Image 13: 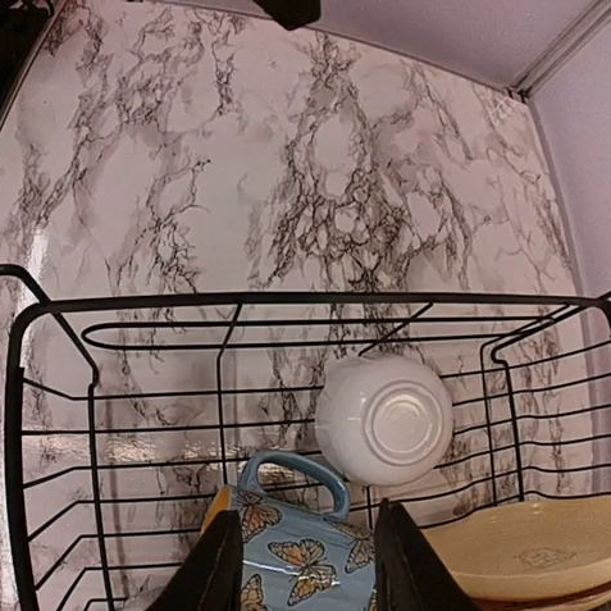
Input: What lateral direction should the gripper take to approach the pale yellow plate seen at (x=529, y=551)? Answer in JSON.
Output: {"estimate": "right"}
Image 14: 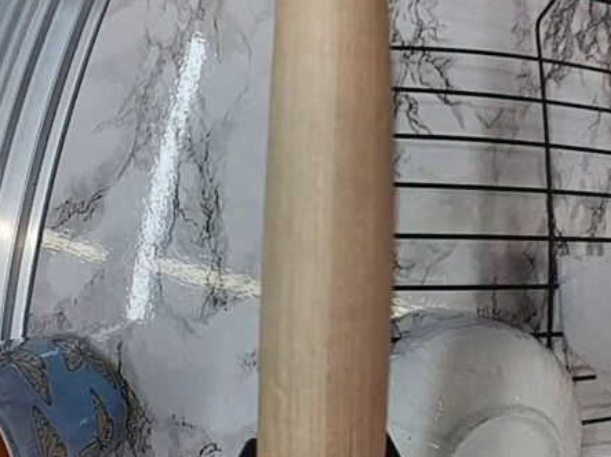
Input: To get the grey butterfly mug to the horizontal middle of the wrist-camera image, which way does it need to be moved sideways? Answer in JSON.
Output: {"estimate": "right"}
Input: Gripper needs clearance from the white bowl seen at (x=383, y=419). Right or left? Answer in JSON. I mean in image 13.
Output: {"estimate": "left"}
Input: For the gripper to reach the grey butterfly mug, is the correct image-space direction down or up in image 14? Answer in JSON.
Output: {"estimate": "down"}
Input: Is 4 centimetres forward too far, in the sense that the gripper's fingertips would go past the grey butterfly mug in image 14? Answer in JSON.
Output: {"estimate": true}
